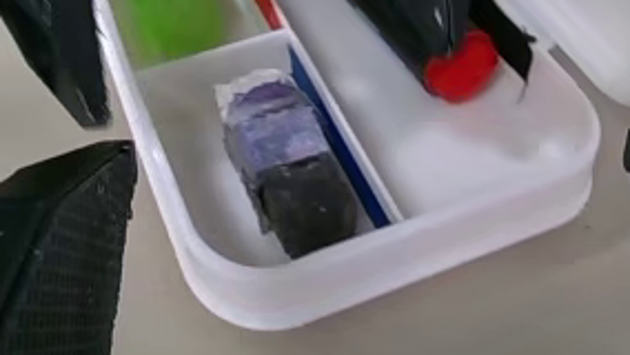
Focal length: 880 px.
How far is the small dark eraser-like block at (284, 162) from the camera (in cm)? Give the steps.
Actual span ≈ 1.9 cm
Endpoints: (243, 181), (328, 142)
Span in the image = √((328 - 243)² + (181 - 142)²) = 94 px
Depth = focal length · actual span / span in the image = 880 · 1.9 / 94 = 17.8 cm
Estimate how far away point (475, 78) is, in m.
0.196
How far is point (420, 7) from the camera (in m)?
0.173
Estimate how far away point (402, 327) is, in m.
0.160
